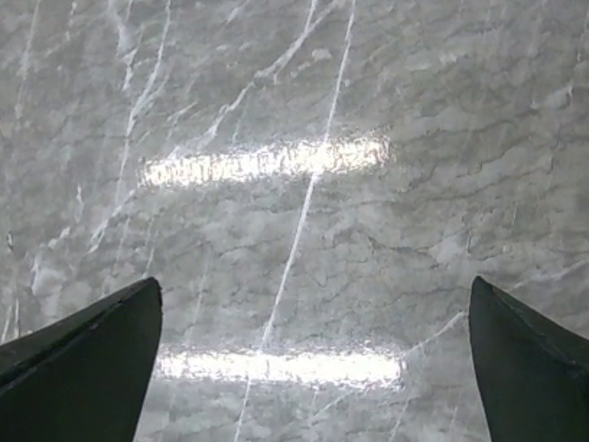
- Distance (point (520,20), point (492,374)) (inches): 6.6
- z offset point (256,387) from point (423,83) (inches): 1.5
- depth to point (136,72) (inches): 11.8
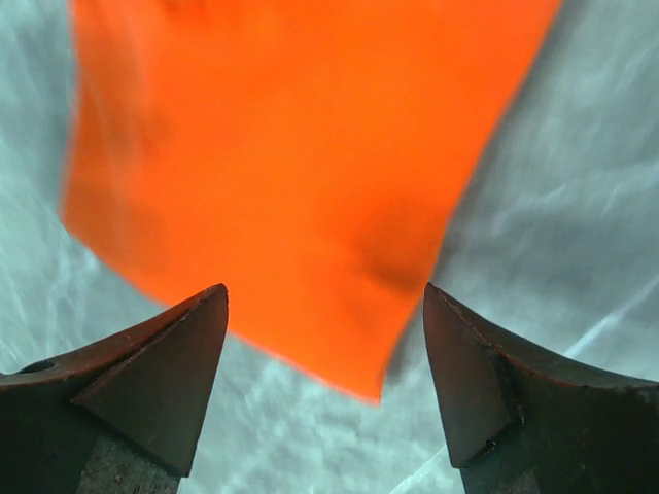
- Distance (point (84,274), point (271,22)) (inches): 9.3
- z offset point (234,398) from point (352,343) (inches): 3.1
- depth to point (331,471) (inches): 10.2
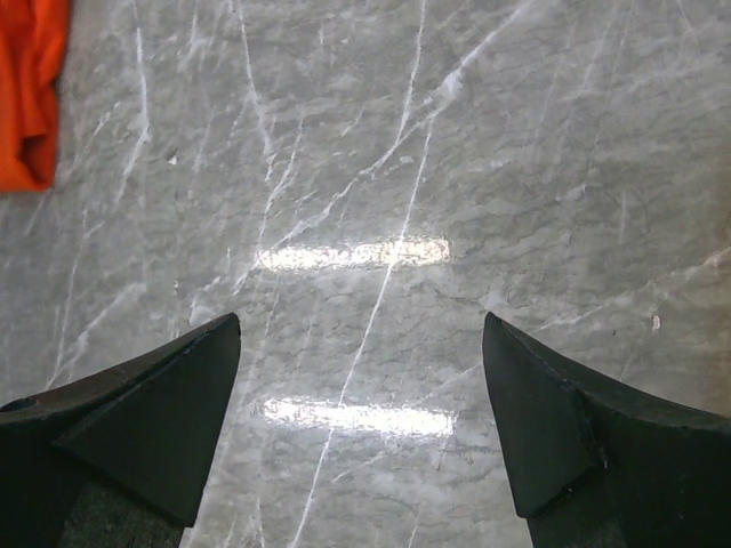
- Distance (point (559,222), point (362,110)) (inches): 5.9
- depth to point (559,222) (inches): 10.3
